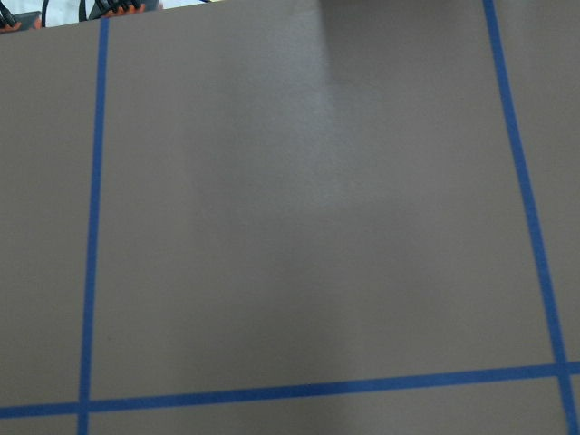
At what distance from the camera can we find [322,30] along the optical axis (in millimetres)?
421

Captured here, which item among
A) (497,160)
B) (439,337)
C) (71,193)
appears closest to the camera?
(439,337)

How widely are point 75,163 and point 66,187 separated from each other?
2.5 cm

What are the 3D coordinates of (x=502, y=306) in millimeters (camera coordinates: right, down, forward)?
(180, 77, 354)

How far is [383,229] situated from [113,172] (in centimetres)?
26.4

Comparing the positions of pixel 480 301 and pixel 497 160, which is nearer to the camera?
pixel 480 301

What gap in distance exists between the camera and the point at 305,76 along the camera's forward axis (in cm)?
41.2

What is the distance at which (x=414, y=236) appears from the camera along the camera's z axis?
0.371m

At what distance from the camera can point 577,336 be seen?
0.344 meters

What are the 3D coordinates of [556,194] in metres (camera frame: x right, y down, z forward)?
(0.236, -0.019, 0.369)

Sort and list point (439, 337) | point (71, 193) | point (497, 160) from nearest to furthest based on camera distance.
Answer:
point (439, 337)
point (497, 160)
point (71, 193)

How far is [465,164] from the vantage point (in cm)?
38.1

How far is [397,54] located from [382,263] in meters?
0.205

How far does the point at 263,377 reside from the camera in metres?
0.358

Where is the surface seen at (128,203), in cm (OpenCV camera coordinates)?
(-15.5, -1.2, 40.0)

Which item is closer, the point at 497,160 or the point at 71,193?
the point at 497,160

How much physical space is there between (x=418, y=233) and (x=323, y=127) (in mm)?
133

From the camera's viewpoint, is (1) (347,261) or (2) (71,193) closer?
(1) (347,261)

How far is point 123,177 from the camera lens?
406mm

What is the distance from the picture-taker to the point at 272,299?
0.370 metres

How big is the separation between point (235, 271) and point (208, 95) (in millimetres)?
177

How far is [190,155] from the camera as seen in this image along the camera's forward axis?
405mm

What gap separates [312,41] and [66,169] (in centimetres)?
27.5
